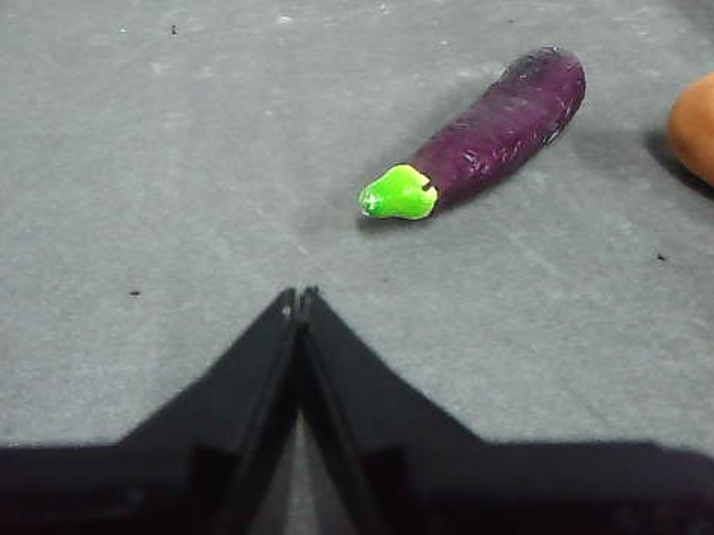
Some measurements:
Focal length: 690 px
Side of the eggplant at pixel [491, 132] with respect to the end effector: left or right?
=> Right
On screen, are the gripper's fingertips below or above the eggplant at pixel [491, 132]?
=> Below
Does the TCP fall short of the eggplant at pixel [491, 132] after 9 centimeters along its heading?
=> Yes
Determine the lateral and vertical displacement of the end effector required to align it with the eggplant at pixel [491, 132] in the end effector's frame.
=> 8.9 centimeters to the right and 2.1 centimeters down
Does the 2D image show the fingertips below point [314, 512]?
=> No
